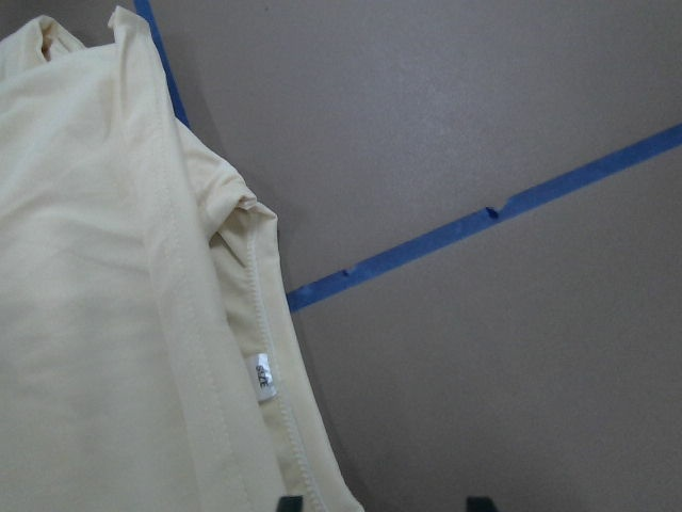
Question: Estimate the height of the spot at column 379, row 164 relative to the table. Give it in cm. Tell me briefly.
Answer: Its height is 0.0 centimetres.

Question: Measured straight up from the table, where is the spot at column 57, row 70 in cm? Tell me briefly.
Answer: Its height is 1.7 centimetres.

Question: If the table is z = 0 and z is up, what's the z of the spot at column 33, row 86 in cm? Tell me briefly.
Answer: Its height is 1.6 centimetres.

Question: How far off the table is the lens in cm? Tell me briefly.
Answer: The camera is at 21.9 centimetres.

